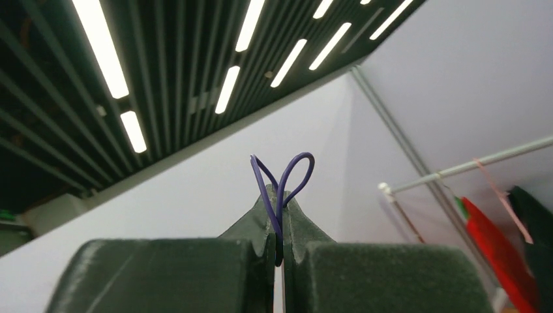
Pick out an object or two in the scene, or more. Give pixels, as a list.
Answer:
- purple cable (278, 207)

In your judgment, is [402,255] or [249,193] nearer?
[402,255]

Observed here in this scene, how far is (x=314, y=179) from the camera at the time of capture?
2.826 feet

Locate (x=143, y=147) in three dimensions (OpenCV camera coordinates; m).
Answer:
(-1.648, -0.139, 3.339)

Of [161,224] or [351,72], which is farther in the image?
[351,72]

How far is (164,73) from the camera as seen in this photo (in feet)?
8.107

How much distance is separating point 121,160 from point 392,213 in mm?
3350

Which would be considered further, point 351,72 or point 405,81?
point 351,72

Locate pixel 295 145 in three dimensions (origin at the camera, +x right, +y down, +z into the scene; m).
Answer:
(0.044, -0.042, 0.870)

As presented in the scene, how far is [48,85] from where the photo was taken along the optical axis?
194.0cm

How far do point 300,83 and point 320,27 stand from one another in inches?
43.17

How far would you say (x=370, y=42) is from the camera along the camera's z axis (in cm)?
427.6

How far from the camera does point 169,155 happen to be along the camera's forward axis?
3.938 m

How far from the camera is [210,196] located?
77.4 cm

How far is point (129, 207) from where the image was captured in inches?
28.18

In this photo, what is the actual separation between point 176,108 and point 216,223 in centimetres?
258.5

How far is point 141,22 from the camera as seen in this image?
6.333ft

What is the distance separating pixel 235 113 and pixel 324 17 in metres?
1.701
